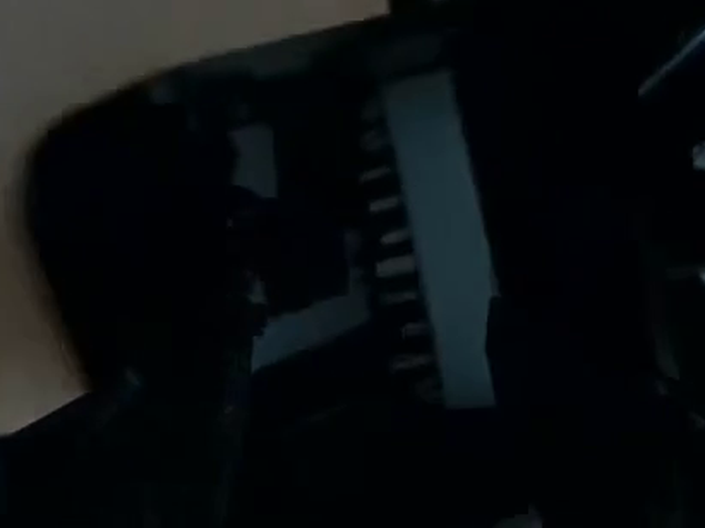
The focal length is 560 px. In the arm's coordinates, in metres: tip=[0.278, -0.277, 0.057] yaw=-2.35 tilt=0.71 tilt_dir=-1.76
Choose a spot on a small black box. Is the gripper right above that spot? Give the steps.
Small black box: pixel (277, 237)
Spot straight below the gripper: (290, 303)
Gap right in the picture: about -0.004 m
Gap up in the picture: about 0.016 m
Picture right, in the arm's axes = (cos(yaw), sin(yaw)) = (cos(-2.35), sin(-2.35)) = (-0.703, -0.711)
Picture up, in the arm's axes = (-sin(yaw), cos(yaw)) = (0.711, -0.703)
Move = gap right * picture right + gap up * picture up = -0.004 * (-0.703, -0.711) + 0.016 * (0.711, -0.703) = (0.014, -0.008) m
Goal = tip + move = (0.278, -0.277) + (0.014, -0.008) = (0.292, -0.285) m
Distance to move = sqrt(0.014^2 + (-0.008)^2) = 0.016 m
Lined up (within 0.02 m)? 0.016 < 0.02, so yes
